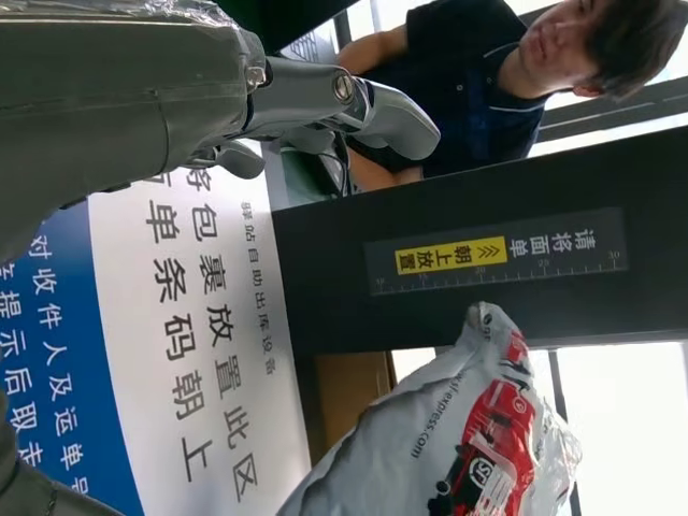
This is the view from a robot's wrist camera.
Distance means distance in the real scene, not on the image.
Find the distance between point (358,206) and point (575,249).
Just about 19.3 cm.
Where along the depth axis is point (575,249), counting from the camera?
It's about 39.0 cm away.
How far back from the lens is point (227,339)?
It's roughly 38.7 cm from the lens.
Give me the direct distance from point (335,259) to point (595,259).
Just about 22.7 cm.
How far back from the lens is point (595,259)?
It's roughly 38.5 cm from the lens.
